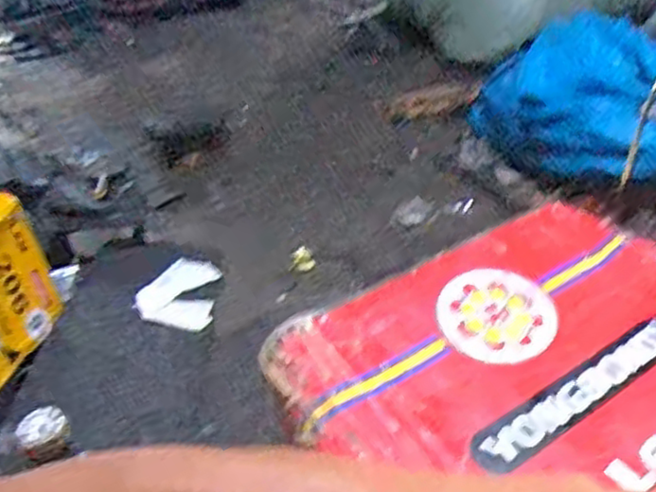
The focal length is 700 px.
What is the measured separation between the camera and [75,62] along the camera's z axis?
223.5cm

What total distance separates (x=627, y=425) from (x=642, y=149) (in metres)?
0.937

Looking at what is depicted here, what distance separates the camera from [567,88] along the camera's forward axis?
125.7cm

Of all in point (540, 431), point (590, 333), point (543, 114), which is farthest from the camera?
point (543, 114)

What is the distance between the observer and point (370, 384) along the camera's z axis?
0.357m

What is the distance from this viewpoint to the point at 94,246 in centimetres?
136.5

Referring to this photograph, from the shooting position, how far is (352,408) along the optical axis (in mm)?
344

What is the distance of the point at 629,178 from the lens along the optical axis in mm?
1164

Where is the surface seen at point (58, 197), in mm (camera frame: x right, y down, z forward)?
(-503, -87, 1359)

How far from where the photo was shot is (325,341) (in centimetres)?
37.3

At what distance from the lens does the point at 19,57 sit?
251.7 cm

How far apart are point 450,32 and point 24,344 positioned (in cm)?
147.7

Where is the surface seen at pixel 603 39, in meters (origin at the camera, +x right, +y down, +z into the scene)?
(0.477, -0.354, 1.200)

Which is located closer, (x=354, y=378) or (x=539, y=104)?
(x=354, y=378)

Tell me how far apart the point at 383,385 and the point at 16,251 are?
0.841 m

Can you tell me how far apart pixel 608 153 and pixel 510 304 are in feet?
2.964

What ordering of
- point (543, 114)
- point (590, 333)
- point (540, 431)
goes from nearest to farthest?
point (540, 431), point (590, 333), point (543, 114)

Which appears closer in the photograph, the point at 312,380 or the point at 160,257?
the point at 312,380

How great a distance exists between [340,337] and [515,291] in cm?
10.7

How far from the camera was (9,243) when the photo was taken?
3.386 feet

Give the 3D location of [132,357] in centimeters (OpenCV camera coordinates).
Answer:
(-30.1, 17.6, 110.2)

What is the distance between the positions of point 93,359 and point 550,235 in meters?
0.839
